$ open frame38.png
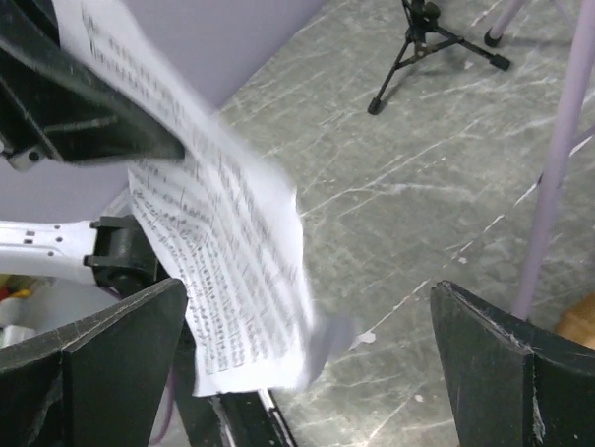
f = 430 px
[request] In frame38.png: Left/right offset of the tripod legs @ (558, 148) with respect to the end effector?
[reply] 6.2 inches right
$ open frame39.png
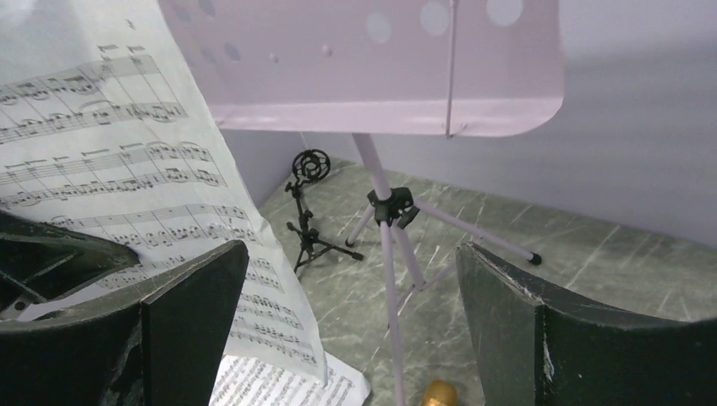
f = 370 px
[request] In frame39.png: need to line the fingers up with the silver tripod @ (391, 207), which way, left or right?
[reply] right
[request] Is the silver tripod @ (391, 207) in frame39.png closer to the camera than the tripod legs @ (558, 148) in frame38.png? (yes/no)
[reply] no
